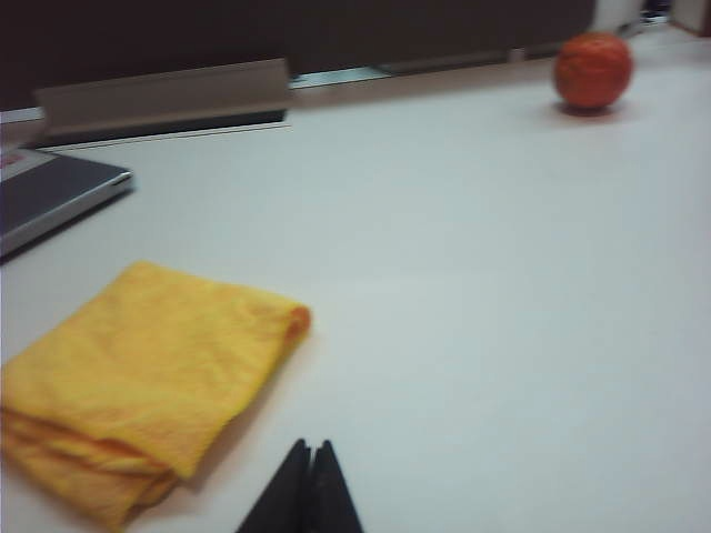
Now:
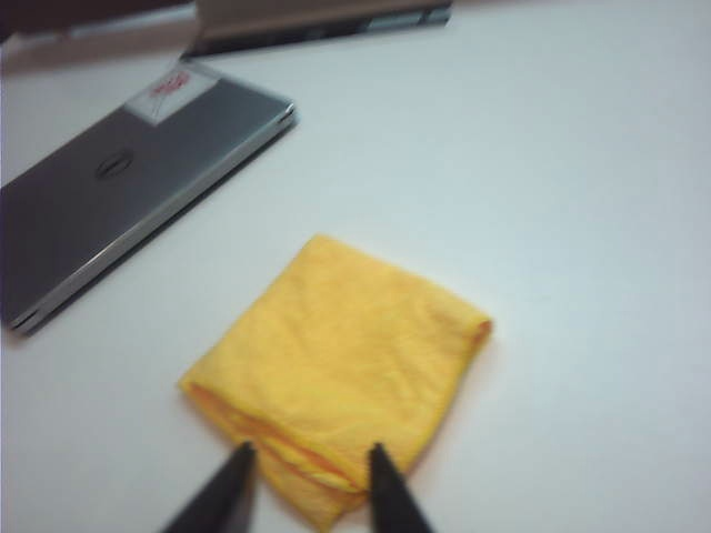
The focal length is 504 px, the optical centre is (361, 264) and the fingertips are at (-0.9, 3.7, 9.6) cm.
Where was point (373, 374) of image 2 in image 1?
[187, 368]
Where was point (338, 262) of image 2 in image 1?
[160, 281]
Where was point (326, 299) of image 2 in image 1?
[142, 313]
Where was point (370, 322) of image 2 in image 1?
[189, 327]
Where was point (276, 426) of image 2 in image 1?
[65, 423]
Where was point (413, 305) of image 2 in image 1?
[235, 307]
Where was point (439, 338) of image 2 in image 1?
[257, 328]
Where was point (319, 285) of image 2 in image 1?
[136, 303]
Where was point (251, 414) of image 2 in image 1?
[37, 416]
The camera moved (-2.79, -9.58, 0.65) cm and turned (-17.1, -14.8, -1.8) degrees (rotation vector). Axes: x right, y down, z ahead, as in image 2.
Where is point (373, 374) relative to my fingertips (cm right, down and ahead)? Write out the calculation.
In image 1: (187, 368)
Lens distortion: small
With the camera's turn undone = (187, 368) rotated by (17.1, 14.8, 1.8) degrees = (325, 211)
Shift in y = 211 - 374 = -163 px
Pixels from centre = 211 - 264 = -53 px
Depth = (focal length · move down - pixels from centre · move ahead) / shift = (504 · (-9.58) - (-53) · 0.65) / (-163) = (-4828.32 - (-34.45)) / (-163) = -4793.87 / (-163) = 29.4 cm
Right of the camera = (x - centre x) · depth / focal length = (373 - 361) · 29.4 / 504 = 0.7 cm
Down from the camera = (y - centre y) · depth / focal length = (374 - 264) · 29.4 / 504 = 6.4 cm
Offset = (right, down, depth) - fingertips = (0.7, 6.4, 29.4) - (-0.9, 3.7, 9.6) = (1.6, 2.7, 19.8) cm
Is that point where the fingertips would close? no
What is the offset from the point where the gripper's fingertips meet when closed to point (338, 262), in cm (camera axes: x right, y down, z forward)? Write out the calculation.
In image 1: (160, 281)
Lens distortion: small
With the camera's turn undone = (160, 281) rotated by (17.1, 14.8, 1.8) degrees = (298, 126)
Shift in y = 126 - 262 = -136 px
Pixels from centre = 126 - 264 = -138 px
Depth = (focal length · move down - pixels from centre · move ahead) / shift = (504 · (-9.58) - (-138) · 0.65) / (-136) = (-4828.32 - (-89.7)) / (-136) = -4738.62 / (-136) = 34.8 cm
Right of the camera = (x - centre x) · depth / focal length = (338 - 361) · 34.8 / 504 = -1.6 cm
Down from the camera = (y - centre y) · depth / focal length = (262 - 264) · 34.8 / 504 = -0.1 cm
Offset = (right, down, depth) - fingertips = (-1.6, -0.1, 34.8) - (-0.9, 3.7, 9.6) = (-0.7, -3.8, 25.2) cm
Is that point where the fingertips would close? no
